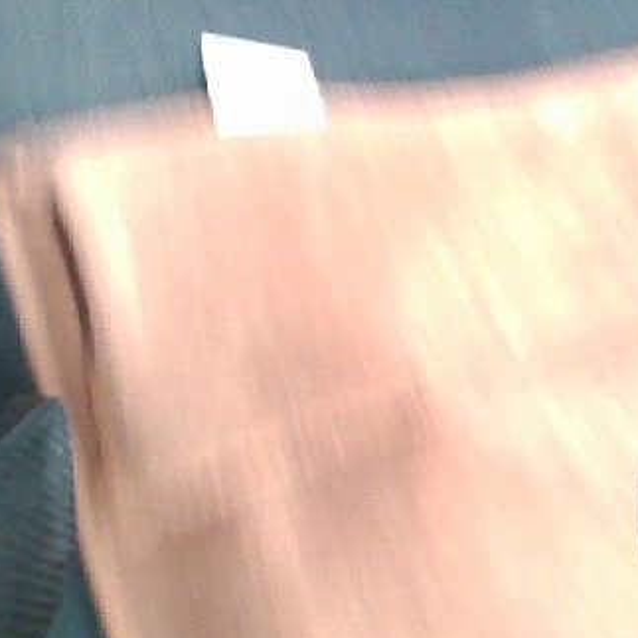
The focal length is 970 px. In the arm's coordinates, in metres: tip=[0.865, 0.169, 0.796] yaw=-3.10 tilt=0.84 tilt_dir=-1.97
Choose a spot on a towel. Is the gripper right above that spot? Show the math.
Towel: at (522, 332)
Where the gripper would land: (192, 504)
Gap right in the image ≈ 0.075 m
Gap up in the image ≈ 0.040 m
Image right, in the arm's axes = (cos(yaw), sin(yaw)) = (cos(-3.10), sin(-3.10)) = (-0.999, -0.042)
Image up, in the arm's axes = (-sin(yaw), cos(yaw)) = (0.042, -0.999)
Move = gap right × image right + gap up × image up = 0.075 × (-0.999, -0.042) + 0.040 × (0.042, -0.999) = (-0.073, -0.043) m
Target = tip + move = (0.865, 0.169) + (-0.073, -0.043) = (0.792, 0.126) m
Length of the move = √((-0.073)² + (-0.043)²) = 0.085 m
Lined up (within 0.02 m)? 0.085 ≥ 0.02, so no
